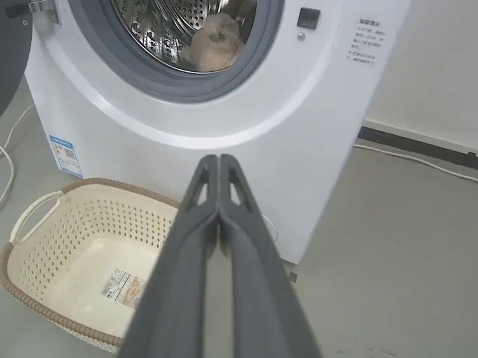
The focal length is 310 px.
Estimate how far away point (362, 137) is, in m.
0.981
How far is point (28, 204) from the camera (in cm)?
73.8
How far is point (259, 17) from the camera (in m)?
0.383
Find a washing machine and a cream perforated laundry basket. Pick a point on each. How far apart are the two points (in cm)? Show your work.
Washing machine: pixel (212, 130), depth ~ 51.9 cm
Cream perforated laundry basket: pixel (84, 262), depth ~ 62.4 cm
Offset across the image ~ 36.8 cm
Depth offset = 62.4 - 51.9 = 10.5 cm
Straight-line distance = sqrt(offset across the image**2 + depth offset**2) = sqrt(36.8**2 + 10.5**2) = 38.3 cm
